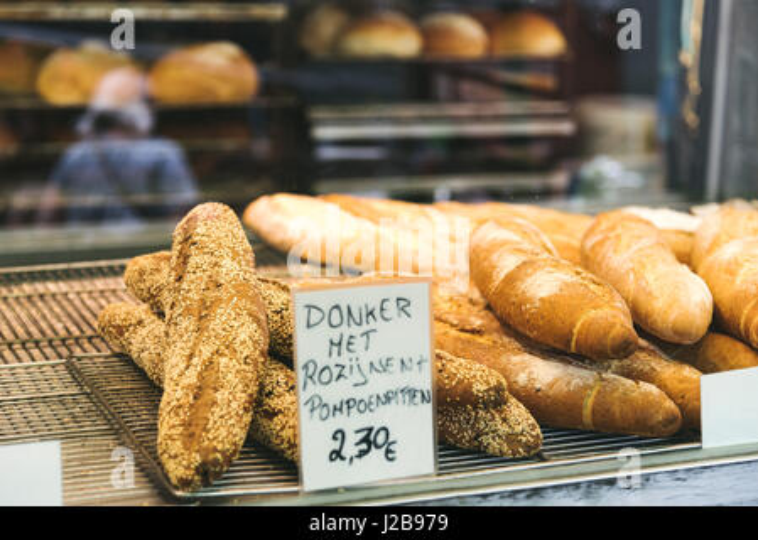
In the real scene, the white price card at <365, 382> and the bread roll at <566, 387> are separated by 181 millimeters, point to point.
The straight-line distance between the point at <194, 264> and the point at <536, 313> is 283 millimeters.
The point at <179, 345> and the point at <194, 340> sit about 15 millimeters from each other.
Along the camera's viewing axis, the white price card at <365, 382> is 1055 millimeters out.
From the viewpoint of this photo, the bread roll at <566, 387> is 1140 millimeters away.
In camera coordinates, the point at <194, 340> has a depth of 1087 millimeters.
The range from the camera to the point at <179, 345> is 1095 millimeters.
